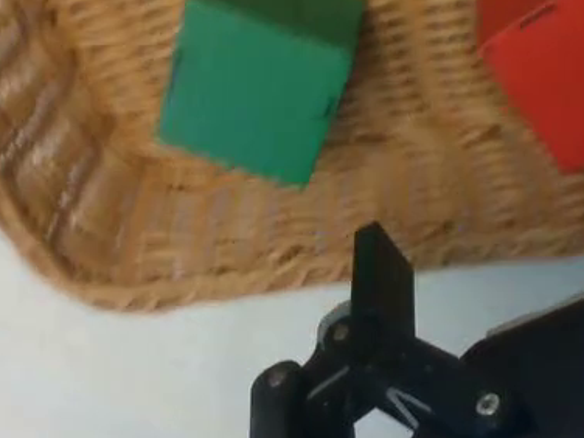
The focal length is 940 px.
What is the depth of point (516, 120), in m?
0.329
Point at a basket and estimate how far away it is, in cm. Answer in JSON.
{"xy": [33, 17], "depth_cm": 32.0}
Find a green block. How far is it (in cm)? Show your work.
Pixel: (267, 36)
Edges: (177, 36), (341, 95)
Size in the image = √((341 − 177)² + (95 − 36)²) = 174 px
Physical size ≈ 4.9 cm
Depth = focal length × physical size / size in the image = 940 × 4.9 / 174 = 26.5 cm
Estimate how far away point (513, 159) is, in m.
0.324
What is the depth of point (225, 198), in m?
0.352
